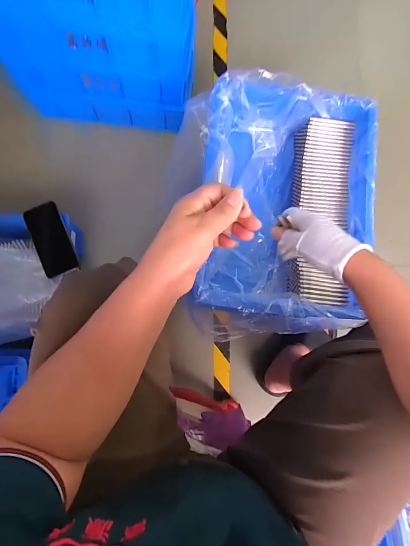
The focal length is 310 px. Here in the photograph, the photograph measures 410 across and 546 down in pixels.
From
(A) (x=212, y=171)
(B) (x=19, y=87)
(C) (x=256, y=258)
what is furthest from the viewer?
(B) (x=19, y=87)

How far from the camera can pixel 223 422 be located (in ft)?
1.890

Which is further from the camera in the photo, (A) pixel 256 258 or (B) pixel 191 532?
(A) pixel 256 258

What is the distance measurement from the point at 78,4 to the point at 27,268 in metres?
0.501

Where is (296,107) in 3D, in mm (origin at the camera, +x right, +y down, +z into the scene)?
(172, -309, 572)

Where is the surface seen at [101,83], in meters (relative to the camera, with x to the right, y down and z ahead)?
(-0.239, -0.439, 0.708)

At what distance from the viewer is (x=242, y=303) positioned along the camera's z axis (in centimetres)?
49.9

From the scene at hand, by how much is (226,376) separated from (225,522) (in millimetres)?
566

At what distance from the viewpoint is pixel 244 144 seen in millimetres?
637

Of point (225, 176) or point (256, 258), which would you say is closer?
point (225, 176)

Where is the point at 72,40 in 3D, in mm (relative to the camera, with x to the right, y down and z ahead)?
(-257, -453, 596)

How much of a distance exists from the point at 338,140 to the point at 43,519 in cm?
70.2

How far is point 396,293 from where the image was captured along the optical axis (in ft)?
1.069

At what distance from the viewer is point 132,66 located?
65.9cm

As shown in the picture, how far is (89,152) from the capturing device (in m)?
0.905

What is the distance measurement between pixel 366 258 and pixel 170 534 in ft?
1.028

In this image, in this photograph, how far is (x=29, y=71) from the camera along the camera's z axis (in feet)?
2.249

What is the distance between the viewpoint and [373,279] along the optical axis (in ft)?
1.109

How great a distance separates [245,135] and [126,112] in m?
0.364

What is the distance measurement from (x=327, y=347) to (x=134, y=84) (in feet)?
2.320

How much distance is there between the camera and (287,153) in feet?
2.141

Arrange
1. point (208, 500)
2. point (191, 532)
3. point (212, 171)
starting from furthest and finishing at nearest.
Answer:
point (212, 171)
point (208, 500)
point (191, 532)
